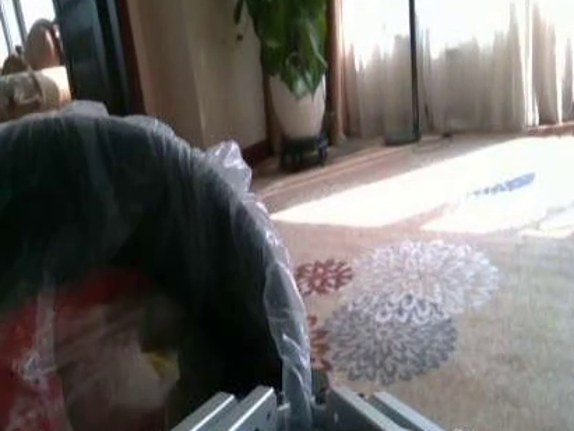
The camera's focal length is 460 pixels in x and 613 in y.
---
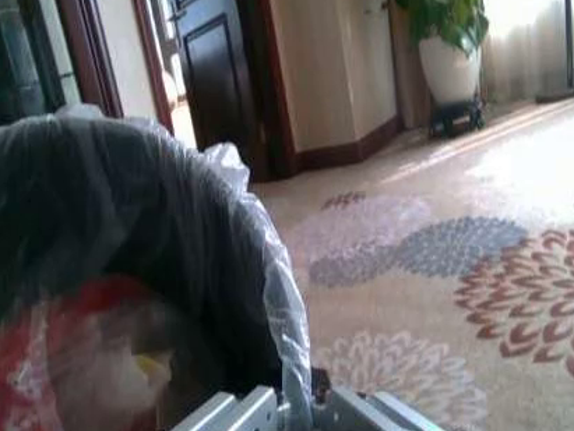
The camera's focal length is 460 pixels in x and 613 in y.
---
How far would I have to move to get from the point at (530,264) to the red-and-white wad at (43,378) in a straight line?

Looks like 1.16 m.

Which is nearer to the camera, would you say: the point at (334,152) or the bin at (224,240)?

The bin at (224,240) is the nearer one.

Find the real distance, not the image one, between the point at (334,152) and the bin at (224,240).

roughly 2.48 m

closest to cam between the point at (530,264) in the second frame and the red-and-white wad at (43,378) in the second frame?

I'd say the red-and-white wad at (43,378) in the second frame.

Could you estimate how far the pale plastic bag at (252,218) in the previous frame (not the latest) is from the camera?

Its depth is about 0.20 m.

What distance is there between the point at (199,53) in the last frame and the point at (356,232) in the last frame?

Around 1.81 m, point to point.

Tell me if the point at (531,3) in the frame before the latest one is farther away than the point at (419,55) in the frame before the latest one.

nope

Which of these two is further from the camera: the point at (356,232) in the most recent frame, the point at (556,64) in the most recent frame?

Farther: the point at (556,64) in the most recent frame

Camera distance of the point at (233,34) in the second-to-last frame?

Its depth is about 2.82 m.

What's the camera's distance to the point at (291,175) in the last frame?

Depth: 2.75 m.

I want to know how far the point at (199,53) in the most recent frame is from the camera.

3.02 m, roughly.

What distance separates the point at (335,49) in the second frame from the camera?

Close to 2.54 m.

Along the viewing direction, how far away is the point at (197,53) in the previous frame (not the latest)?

Somewhere near 2.60 m.

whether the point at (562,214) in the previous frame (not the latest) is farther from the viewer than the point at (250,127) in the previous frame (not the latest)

nope

